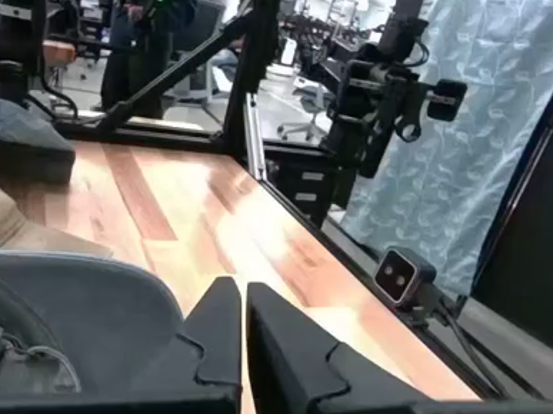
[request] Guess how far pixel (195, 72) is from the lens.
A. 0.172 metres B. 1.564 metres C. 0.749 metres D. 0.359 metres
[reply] C. 0.749 metres
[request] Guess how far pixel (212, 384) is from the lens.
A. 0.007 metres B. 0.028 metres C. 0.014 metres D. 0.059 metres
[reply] D. 0.059 metres
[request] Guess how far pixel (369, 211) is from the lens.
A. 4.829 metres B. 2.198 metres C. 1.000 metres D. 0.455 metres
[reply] B. 2.198 metres
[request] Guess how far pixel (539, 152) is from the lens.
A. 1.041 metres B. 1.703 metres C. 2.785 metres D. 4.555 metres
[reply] B. 1.703 metres
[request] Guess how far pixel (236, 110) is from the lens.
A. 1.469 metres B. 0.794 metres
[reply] B. 0.794 metres
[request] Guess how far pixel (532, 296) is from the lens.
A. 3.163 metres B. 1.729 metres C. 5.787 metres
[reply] B. 1.729 metres
